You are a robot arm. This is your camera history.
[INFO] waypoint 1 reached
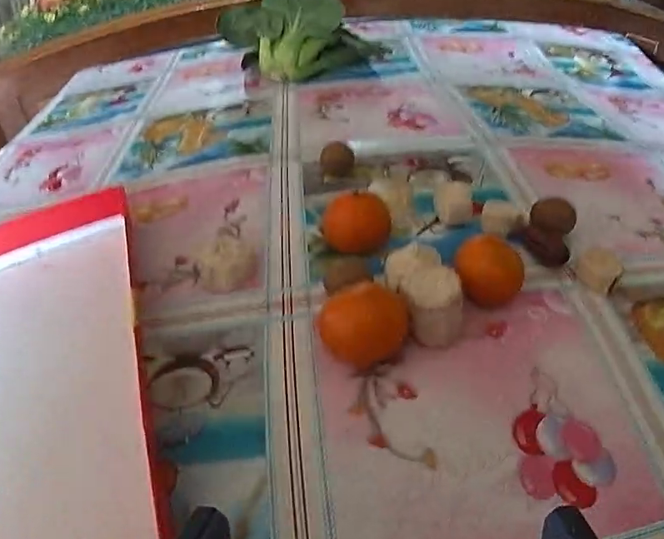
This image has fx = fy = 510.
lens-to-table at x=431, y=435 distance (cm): 17.4
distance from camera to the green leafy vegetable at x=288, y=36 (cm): 44.7
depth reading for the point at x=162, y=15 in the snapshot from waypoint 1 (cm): 112.8
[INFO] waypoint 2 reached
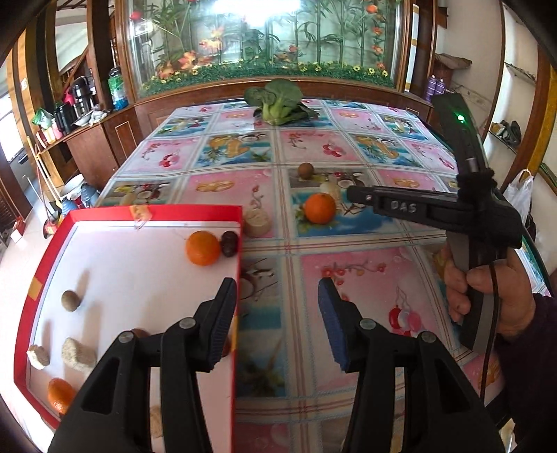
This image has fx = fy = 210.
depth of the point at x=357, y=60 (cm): 97.6
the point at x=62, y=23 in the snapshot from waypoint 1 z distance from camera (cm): 112.0
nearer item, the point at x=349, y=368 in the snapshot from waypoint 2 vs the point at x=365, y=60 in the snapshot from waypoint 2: point at x=349, y=368 in the snapshot from waypoint 2
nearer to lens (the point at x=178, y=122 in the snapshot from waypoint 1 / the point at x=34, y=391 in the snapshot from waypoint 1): point at x=34, y=391 in the snapshot from waypoint 1
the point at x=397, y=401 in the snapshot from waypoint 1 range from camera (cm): 18.7
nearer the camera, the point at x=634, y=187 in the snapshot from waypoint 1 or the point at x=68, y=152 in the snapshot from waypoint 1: point at x=634, y=187 in the snapshot from waypoint 1
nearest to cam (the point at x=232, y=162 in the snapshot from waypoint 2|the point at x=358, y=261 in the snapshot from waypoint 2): point at x=358, y=261 in the snapshot from waypoint 2
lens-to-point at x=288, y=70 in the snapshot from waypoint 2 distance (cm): 100.5
